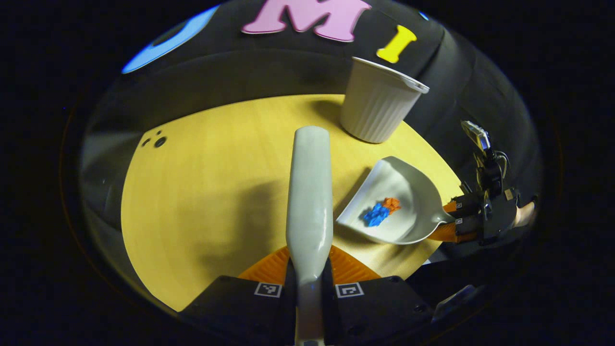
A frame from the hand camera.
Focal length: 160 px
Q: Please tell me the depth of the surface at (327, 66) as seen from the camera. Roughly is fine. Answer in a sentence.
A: Its depth is about 39 centimeters.
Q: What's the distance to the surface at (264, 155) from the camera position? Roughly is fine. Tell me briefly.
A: Approximately 32 centimeters.
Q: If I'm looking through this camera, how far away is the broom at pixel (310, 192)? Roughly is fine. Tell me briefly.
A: Somewhere near 12 centimeters.
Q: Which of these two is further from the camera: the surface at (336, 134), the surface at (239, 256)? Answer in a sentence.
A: The surface at (336, 134) is further.
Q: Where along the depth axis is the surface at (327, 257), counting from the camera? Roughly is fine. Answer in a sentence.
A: It's about 10 centimeters away.
